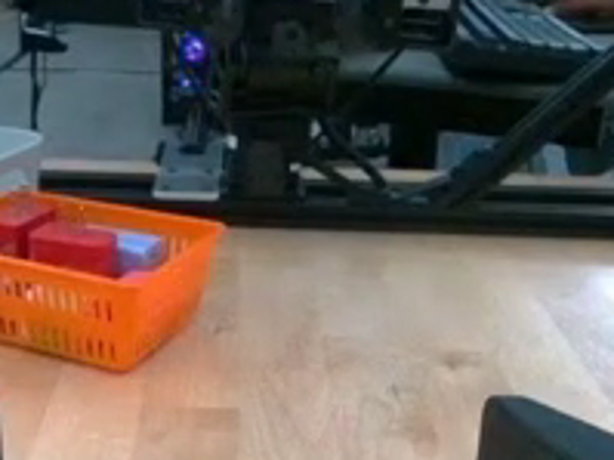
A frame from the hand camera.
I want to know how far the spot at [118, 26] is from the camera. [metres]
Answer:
1.188 m.
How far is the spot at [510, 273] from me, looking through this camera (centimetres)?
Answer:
69.6 cm.
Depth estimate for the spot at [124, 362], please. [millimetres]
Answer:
512 mm.
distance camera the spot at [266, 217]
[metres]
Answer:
0.758 m.
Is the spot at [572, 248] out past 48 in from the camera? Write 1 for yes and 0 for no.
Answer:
0
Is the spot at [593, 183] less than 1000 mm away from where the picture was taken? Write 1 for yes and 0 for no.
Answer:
1
